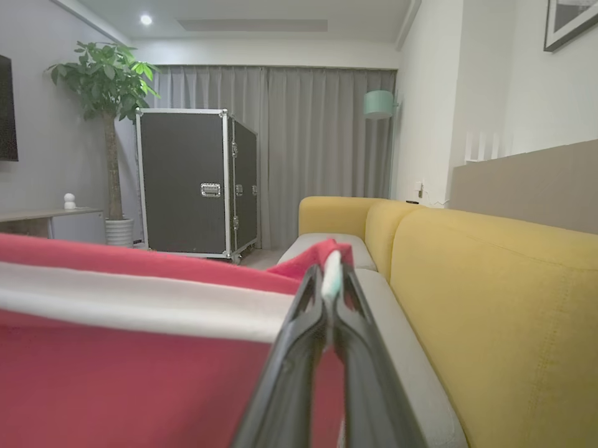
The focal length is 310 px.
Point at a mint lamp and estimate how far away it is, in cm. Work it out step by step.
Location: (379, 102)
Edges: (363, 104), (394, 105)
Size in pixels = sqrt((394 - 363)**2 + (105 - 104)**2) = 31 px
True size ~ 29.4 cm
Distance from the camera = focal length * true size / size in pixels = 310 * 29.4 / 31 = 294.0 cm
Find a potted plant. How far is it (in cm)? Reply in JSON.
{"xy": [105, 81], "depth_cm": 261.0}
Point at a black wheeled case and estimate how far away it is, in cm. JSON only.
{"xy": [195, 181], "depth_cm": 242.0}
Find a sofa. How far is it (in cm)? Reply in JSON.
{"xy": [550, 298], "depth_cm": 43.6}
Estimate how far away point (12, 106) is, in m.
2.025
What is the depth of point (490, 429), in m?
0.508
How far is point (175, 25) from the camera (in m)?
3.005
